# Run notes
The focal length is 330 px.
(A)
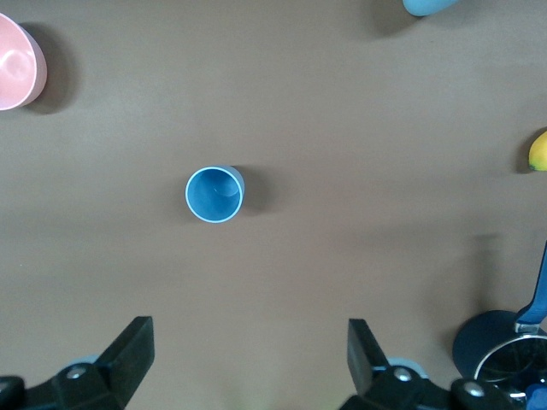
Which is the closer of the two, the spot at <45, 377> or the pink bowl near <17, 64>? The pink bowl near <17, 64>
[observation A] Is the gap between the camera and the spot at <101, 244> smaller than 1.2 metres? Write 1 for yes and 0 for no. 1
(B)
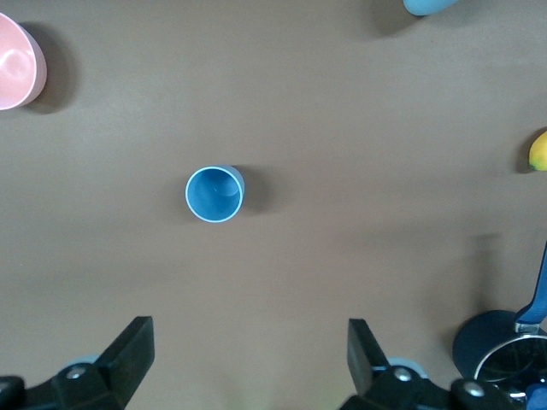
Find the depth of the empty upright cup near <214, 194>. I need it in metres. Roughly 0.553 metres
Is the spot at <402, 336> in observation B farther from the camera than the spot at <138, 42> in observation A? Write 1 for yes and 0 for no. 1
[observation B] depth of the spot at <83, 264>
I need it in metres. Roughly 0.603 metres
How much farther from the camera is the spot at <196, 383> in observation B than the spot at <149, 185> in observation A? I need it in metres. 0.095 metres
